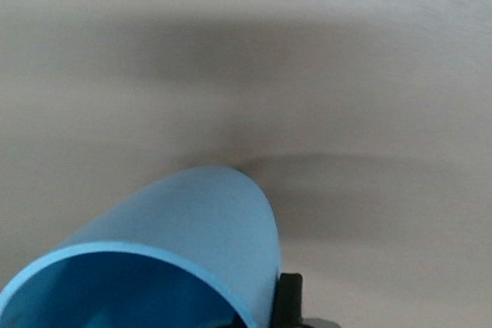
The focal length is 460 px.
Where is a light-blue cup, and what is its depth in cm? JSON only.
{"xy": [184, 257], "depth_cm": 11.4}
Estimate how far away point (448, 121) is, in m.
0.227
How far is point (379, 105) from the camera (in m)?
0.227
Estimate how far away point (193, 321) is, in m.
0.186
